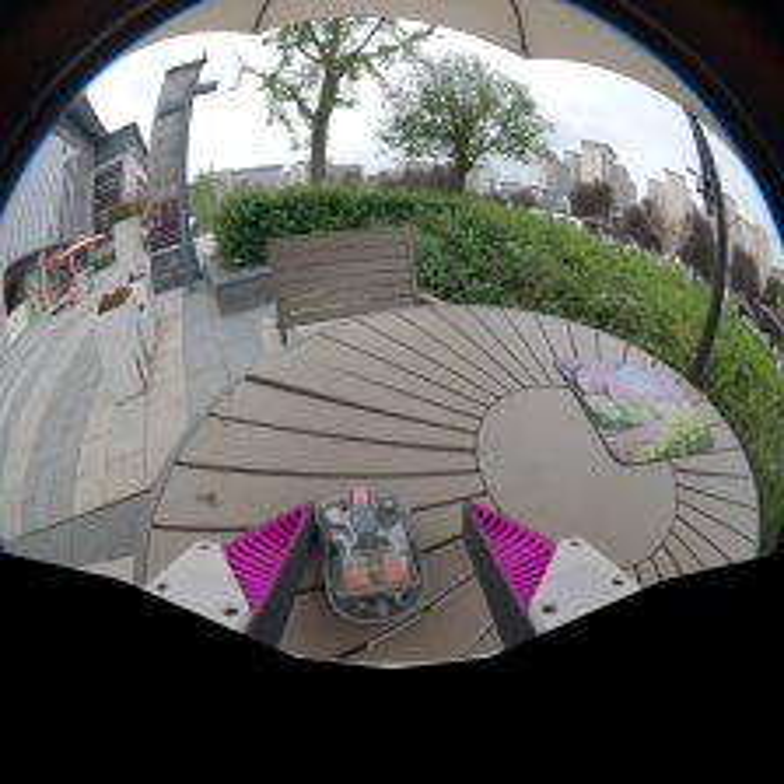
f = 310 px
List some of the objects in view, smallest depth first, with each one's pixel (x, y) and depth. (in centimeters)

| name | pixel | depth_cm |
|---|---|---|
| brown wooden chair | [337, 274] | 93.7 |
| white planter | [141, 288] | 201.2 |
| green tree | [204, 190] | 344.3 |

